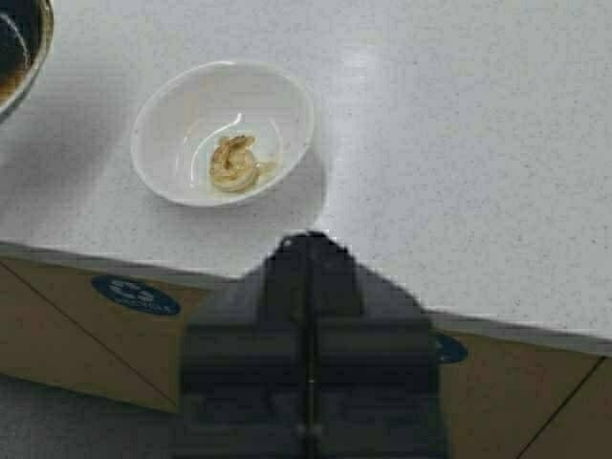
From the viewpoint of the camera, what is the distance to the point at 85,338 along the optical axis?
0.786 metres

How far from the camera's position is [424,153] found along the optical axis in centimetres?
48.2

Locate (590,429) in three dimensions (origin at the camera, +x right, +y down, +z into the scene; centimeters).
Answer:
(26.1, 21.9, 62.0)

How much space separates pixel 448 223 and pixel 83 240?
0.912 ft

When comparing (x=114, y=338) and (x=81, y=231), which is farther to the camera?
(x=114, y=338)

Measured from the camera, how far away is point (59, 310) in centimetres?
69.3

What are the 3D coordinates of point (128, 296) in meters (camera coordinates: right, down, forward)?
(-0.198, 0.080, 0.596)

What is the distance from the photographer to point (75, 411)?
1.217m

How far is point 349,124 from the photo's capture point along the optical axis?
501 millimetres

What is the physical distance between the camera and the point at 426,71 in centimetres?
52.1

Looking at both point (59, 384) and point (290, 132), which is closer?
point (290, 132)

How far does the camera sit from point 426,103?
0.504m

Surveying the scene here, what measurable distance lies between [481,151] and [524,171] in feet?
0.119

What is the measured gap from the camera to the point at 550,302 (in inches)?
16.36

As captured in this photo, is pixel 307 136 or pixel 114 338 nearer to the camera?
pixel 307 136

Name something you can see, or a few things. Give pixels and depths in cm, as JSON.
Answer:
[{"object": "shrimp", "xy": [234, 163], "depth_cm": 46.7}]

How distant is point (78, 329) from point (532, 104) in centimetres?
58.9

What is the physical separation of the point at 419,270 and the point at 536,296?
0.268 ft
